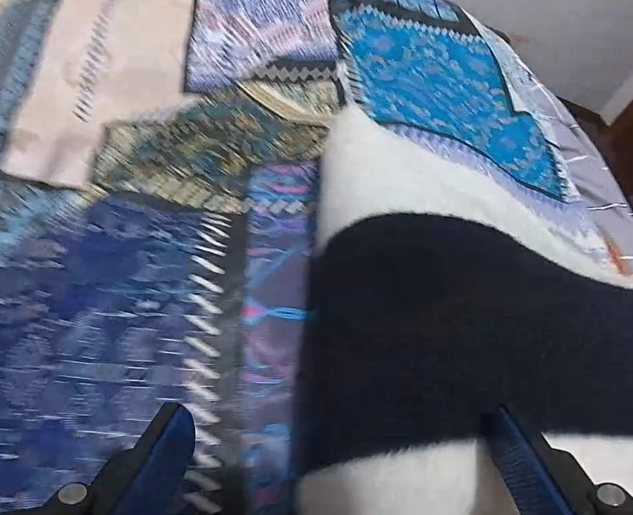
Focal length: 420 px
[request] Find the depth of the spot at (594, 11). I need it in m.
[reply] 1.279
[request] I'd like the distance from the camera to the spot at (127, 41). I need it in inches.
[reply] 14.4
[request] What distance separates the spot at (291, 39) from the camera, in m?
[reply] 0.413
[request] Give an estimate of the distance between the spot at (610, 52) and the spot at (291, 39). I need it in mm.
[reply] 1963
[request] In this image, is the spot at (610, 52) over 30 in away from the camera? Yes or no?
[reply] Yes.
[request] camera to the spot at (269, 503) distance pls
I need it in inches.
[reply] 6.1
